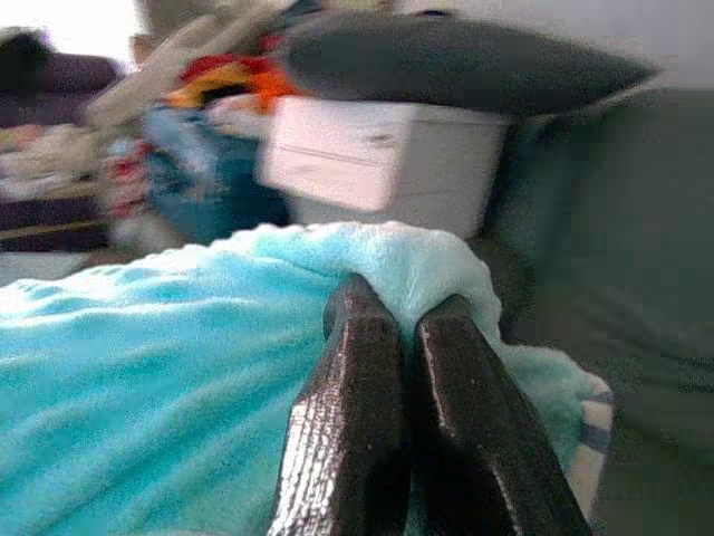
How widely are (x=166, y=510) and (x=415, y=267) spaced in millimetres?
64

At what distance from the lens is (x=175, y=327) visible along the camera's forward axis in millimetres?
105

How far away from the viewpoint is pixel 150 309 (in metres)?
0.111

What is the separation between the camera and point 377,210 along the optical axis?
0.803m

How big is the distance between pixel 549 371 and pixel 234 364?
0.074m

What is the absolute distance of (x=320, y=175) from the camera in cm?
89.0

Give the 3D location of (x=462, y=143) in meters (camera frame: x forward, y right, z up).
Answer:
(0.894, 0.208, 0.237)

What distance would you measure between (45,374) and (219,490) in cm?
4.6

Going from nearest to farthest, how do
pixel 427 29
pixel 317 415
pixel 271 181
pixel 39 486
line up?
pixel 317 415 < pixel 39 486 < pixel 427 29 < pixel 271 181

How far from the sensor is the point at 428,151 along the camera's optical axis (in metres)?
0.834

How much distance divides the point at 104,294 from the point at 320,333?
72mm

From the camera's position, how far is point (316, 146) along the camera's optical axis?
2.960 ft

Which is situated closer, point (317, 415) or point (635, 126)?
point (317, 415)

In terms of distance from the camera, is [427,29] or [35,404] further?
[427,29]

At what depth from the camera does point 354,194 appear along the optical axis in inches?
32.91

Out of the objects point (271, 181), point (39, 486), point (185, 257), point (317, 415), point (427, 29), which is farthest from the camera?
point (271, 181)

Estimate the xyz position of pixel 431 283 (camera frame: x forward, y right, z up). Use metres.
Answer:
(0.086, 0.014, -0.004)

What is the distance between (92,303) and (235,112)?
1.104m

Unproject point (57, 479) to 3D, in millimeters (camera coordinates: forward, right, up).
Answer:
(83, -55, -40)

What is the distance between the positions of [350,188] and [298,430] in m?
0.799

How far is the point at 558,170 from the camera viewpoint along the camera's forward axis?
3.101ft

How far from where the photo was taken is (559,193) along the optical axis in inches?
36.76

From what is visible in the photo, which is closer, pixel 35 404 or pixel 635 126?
pixel 35 404
